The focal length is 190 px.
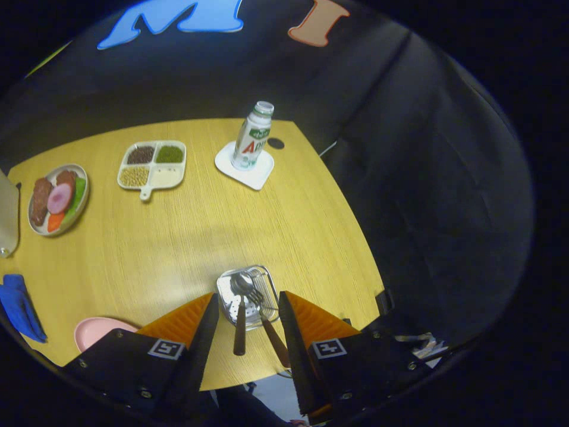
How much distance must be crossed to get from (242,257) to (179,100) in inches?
20.16

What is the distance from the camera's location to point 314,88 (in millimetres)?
528

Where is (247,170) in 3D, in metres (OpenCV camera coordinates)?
(-0.088, -0.121, 0.463)

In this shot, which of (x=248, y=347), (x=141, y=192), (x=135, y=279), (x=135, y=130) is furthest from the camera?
(x=135, y=130)

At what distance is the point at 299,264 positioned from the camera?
405mm

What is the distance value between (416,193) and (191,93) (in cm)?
85.6

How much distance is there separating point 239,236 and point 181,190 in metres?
0.174

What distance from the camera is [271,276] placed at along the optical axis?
0.364m

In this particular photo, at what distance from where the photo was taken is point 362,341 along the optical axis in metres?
0.066

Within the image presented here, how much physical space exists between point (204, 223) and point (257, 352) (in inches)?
12.34

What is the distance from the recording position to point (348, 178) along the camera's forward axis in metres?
0.858

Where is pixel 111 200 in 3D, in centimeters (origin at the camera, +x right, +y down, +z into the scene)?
(-35.9, -3.7, 29.0)

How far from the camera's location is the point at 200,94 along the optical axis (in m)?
0.418

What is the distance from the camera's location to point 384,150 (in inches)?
26.36

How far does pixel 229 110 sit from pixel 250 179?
30.5 centimetres

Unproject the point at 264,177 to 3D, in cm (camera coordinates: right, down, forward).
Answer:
(-4.7, -10.3, 47.4)

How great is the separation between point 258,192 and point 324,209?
0.599 ft

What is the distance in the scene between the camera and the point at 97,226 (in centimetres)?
25.2

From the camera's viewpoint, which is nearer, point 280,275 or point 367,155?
point 280,275

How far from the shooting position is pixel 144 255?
0.279m

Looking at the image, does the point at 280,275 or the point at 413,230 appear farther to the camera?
the point at 413,230

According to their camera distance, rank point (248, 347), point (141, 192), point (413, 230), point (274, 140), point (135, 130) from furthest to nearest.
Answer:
point (413, 230) → point (274, 140) → point (135, 130) → point (141, 192) → point (248, 347)
